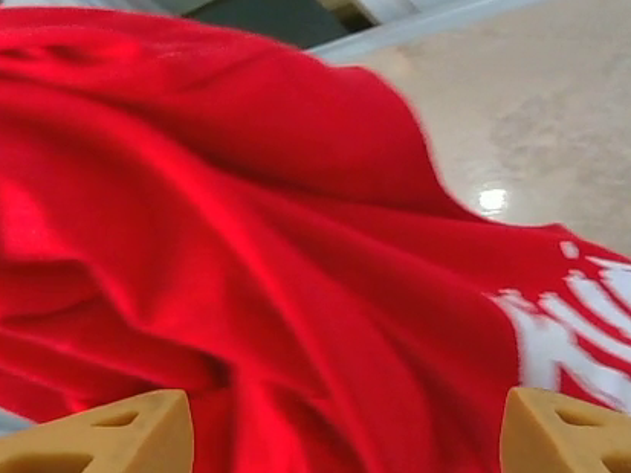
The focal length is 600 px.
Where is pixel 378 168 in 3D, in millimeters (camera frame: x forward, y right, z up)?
(161, 17, 18)

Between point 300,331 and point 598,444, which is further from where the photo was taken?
point 300,331

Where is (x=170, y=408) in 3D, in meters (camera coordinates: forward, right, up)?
(0.087, -0.020, -0.024)

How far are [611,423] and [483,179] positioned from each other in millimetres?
445

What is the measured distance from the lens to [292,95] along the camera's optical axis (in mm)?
145

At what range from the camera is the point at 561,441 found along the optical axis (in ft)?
0.242

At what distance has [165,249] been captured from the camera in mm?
126

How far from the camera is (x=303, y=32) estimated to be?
2477 mm

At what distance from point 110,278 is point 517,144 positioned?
17.25 inches

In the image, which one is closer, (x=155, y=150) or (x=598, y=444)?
(x=598, y=444)

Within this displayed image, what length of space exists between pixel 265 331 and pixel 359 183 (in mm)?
51

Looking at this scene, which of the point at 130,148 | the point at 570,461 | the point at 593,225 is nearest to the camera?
the point at 570,461

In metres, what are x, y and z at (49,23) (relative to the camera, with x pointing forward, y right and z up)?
(0.125, -0.056, 0.045)

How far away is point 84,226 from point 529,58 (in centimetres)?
49.8

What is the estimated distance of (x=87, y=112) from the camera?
12.3cm

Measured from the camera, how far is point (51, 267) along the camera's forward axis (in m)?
0.125

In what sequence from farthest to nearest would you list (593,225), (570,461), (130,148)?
(593,225) → (130,148) → (570,461)

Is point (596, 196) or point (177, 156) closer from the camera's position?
point (177, 156)

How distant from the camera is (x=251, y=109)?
0.454ft

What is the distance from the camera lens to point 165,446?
3.36 inches

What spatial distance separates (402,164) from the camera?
16.5cm

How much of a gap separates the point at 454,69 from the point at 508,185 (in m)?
0.166

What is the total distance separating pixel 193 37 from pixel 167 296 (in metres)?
0.060
